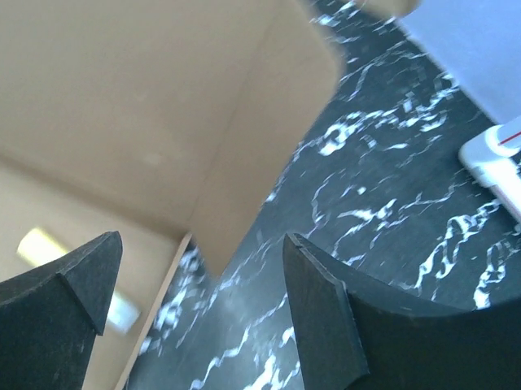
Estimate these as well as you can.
### Give the distance from the end effector fingertips to the white pipe located at 489,149.
A. 21.0 inches
B. 13.6 inches
B

### Would the hand remain short of the box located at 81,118 following a 2.8 inches forward move along its axis?
A. Yes
B. No
A

### Relative to where the hand is now, is the box left or right?
A. right
B. left
B

